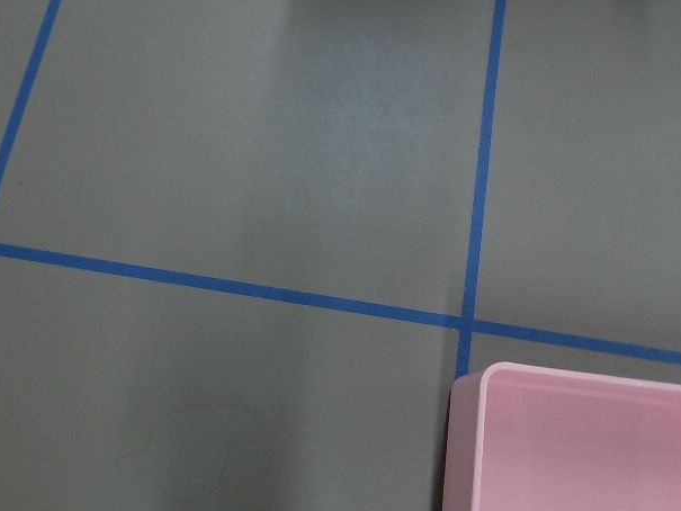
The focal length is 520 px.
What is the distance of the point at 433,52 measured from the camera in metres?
0.472

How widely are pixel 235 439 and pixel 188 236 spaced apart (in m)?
0.164

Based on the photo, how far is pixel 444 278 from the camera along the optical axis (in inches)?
16.89

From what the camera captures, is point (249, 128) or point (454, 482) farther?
point (249, 128)

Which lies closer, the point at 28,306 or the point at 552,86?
the point at 28,306

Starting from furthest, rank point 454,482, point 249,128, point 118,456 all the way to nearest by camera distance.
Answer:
point 249,128 → point 118,456 → point 454,482

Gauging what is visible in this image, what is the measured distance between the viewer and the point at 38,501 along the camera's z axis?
0.381m

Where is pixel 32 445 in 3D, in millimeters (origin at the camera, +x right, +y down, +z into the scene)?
(-230, 142, 388)

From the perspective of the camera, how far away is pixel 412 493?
0.393 meters

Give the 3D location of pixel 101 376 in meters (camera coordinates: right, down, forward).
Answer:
(-0.184, 0.093, 0.401)

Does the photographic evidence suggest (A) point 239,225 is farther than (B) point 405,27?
No

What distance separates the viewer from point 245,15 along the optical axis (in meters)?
0.471

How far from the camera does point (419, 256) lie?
0.432 metres

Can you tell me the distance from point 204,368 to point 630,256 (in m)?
0.364

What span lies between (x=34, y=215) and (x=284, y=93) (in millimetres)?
231

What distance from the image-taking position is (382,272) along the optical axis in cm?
42.8

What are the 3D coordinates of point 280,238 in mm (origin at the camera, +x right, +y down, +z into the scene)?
(-49, -14, 430)

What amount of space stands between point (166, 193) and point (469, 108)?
27.4 cm

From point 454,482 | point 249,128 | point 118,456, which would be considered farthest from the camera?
point 249,128

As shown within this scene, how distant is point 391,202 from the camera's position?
17.34 inches

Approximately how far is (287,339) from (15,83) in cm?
32.5

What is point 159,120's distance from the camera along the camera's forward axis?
446 mm

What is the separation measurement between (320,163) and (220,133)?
90 millimetres
